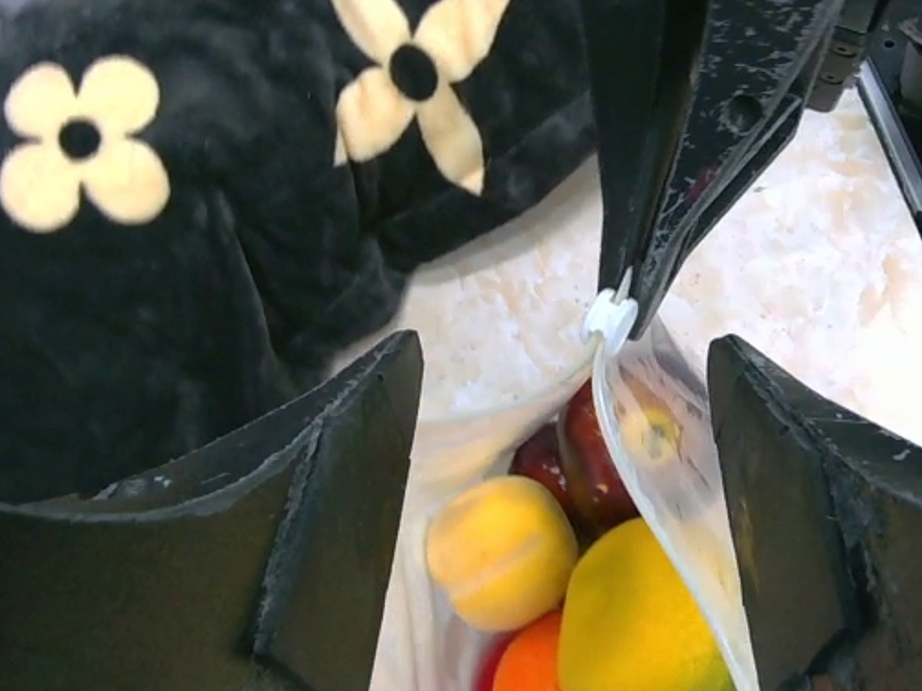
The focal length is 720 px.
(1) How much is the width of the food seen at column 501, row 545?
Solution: 0.058 m
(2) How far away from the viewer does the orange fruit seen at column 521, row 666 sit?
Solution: 0.288 m
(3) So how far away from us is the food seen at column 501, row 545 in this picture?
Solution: 0.295 m
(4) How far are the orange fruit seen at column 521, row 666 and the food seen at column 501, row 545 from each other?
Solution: 0.048 m
